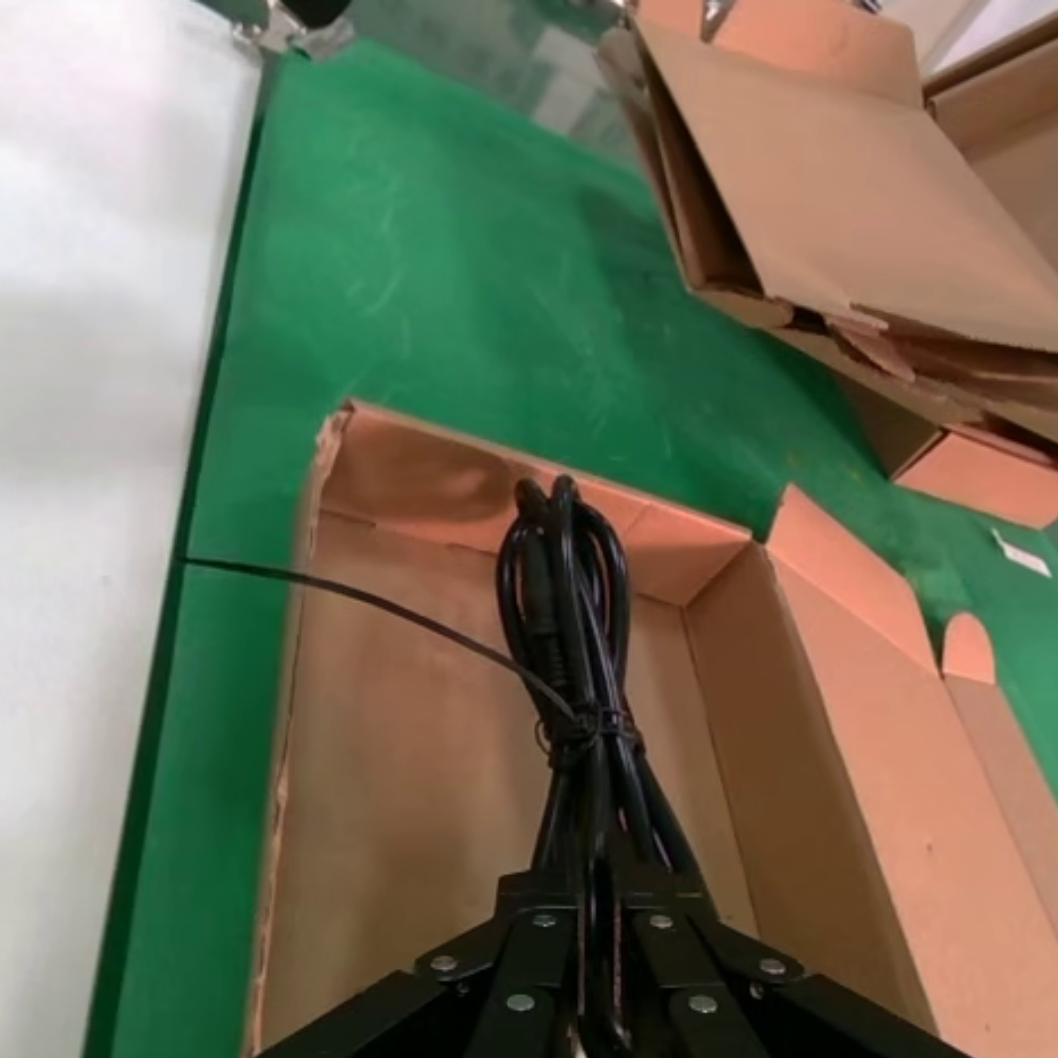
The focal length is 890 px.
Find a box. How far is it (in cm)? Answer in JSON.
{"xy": [1022, 250], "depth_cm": 52.1}
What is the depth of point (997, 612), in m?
0.57
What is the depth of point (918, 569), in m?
0.56
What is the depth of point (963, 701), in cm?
47.4
